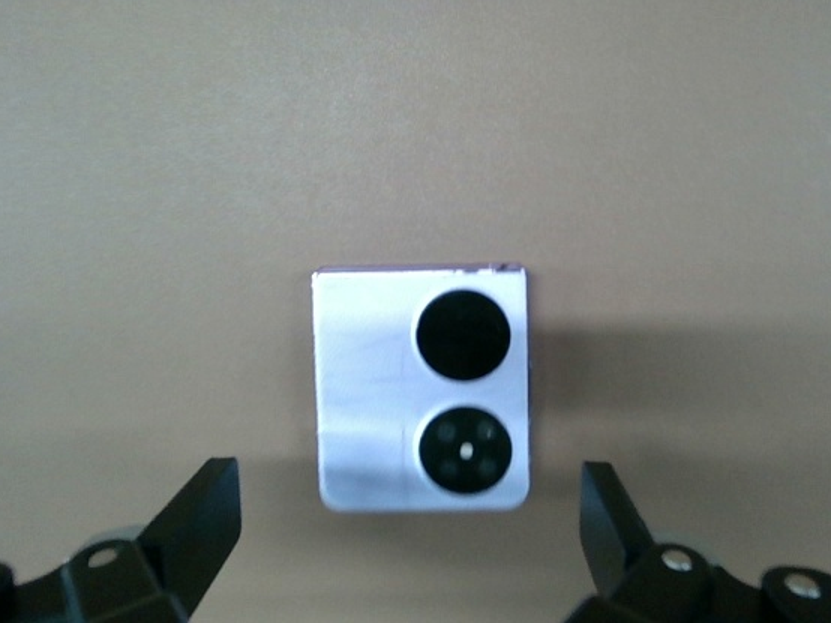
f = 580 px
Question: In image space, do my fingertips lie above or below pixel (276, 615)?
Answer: above

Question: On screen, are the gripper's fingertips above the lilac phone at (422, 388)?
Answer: no

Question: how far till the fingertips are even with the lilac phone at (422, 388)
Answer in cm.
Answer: ~3.5 cm

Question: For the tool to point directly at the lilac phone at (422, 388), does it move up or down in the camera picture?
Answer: up

